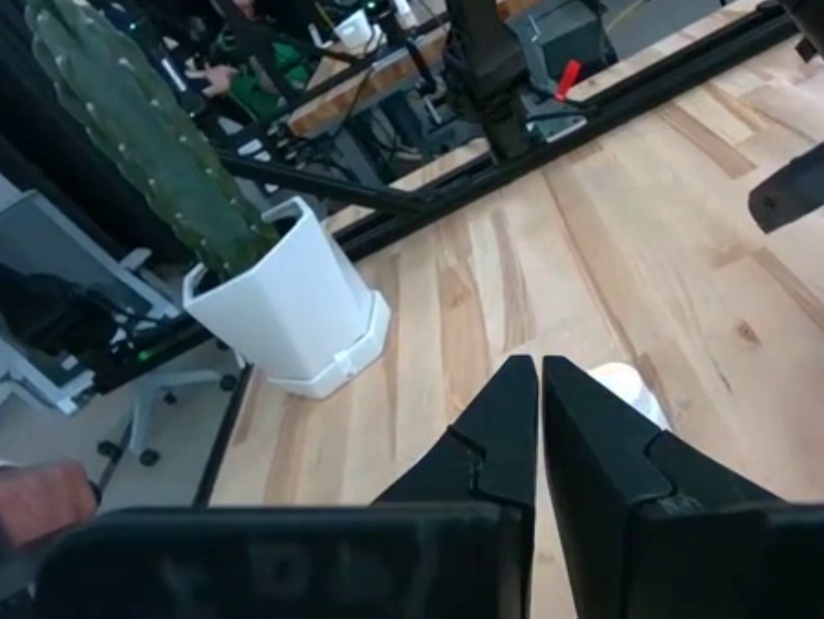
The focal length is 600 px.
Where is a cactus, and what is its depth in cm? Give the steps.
Pixel: (116, 96)
Edges: (106, 154), (175, 97)
Apparent size = √((175 − 106)² + (154 − 97)²) = 89 px
Actual size ≈ 6.5 cm
Distance from the camera = focal length × actual size / apparent size = 600 × 6.5 / 89 = 43.8 cm
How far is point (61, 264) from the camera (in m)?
2.10
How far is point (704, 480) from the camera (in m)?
0.06
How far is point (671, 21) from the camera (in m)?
3.22
